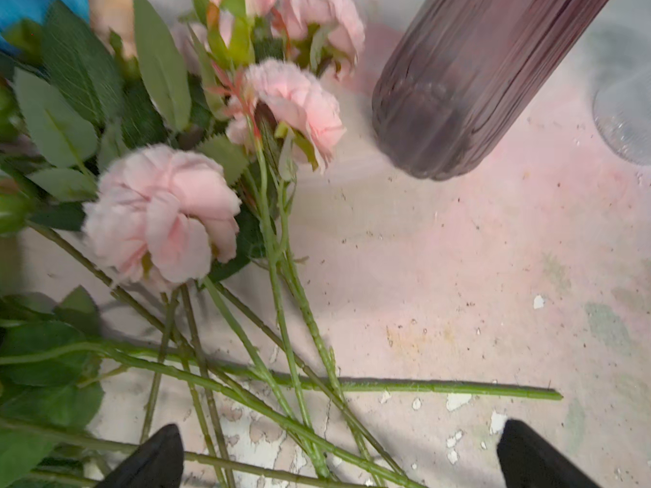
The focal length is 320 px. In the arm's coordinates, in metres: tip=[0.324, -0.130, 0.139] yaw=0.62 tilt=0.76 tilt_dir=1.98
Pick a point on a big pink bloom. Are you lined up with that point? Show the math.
Big pink bloom: at (319, 2)
Where the gripper would land, going straight down: (305, 377)
Offset right in the picture ≈ -0.001 m
Offset up in the picture ≈ 0.232 m
Picture right, in the arm's axes = (cos(yaw), sin(yaw)) = (cos(0.62), sin(0.62)) = (0.814, 0.581)
Picture up, in the arm's axes = (-sin(yaw), cos(yaw)) = (-0.581, 0.814)
Move = offset right · picture right + offset up · picture up = -0.001 · (0.814, 0.581) + 0.232 · (-0.581, 0.814) = (-0.136, 0.188) m
New position = tip + move = (0.324, -0.130) + (-0.136, 0.188) = (0.188, 0.058) m
Distance to move = √((-0.136)² + 0.188²) = 0.232 m
Lined up (within 0.02 m)? 0.232 ≥ 0.02, so no
